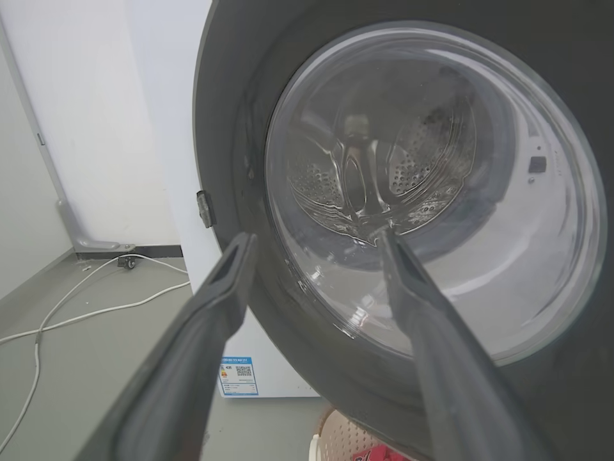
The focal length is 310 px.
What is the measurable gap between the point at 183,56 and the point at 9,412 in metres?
0.83

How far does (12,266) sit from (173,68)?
97.3 cm

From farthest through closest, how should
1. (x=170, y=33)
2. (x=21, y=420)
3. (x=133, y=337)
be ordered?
1. (x=133, y=337)
2. (x=21, y=420)
3. (x=170, y=33)

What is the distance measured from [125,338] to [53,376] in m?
0.17

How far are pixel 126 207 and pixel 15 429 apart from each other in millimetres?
677

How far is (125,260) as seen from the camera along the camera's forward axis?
3.774 feet

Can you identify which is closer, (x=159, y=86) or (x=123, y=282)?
(x=159, y=86)

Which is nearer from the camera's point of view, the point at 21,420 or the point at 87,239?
the point at 21,420

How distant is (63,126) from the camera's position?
988 mm

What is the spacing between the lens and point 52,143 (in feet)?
3.34

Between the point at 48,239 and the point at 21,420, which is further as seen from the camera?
the point at 48,239

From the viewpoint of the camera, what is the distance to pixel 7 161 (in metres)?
0.91

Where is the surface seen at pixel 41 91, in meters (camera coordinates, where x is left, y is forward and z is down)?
(0.801, 0.939, -0.420)

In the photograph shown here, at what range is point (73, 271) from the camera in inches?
45.24

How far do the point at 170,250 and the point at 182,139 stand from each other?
0.88 m

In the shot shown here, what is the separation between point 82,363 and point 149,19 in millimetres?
811

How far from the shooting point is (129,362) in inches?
30.42

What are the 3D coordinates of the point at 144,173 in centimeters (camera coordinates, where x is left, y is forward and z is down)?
(53.3, 104.6, -18.9)

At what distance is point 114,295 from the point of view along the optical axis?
102.5 cm

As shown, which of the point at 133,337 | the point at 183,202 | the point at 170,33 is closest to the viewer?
the point at 170,33

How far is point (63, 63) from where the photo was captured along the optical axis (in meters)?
0.90

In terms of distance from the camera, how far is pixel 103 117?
96.6cm

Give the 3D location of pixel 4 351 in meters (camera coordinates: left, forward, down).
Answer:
(0.800, 0.840, 0.320)
